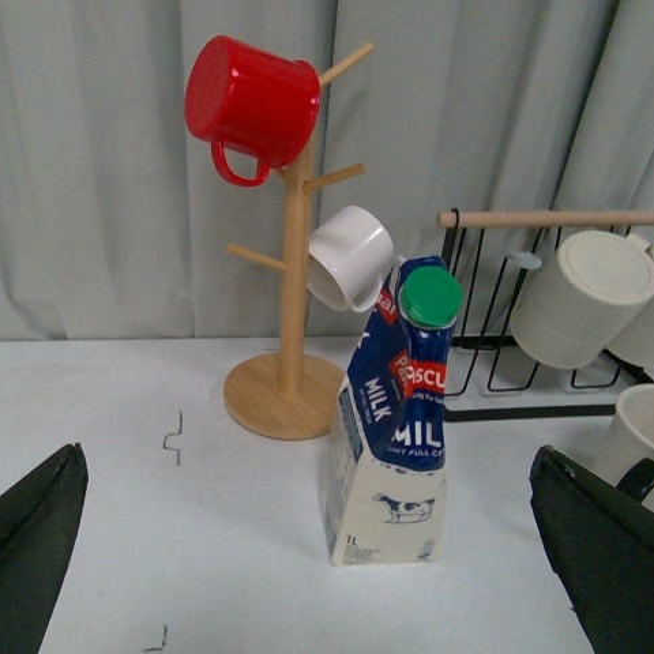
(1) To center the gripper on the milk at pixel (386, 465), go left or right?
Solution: Right.
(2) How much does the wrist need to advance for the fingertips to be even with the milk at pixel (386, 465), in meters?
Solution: About 0.146 meters.
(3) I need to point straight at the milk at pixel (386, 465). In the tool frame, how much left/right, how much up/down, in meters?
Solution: 0.067 meters to the right / 0.142 meters down.
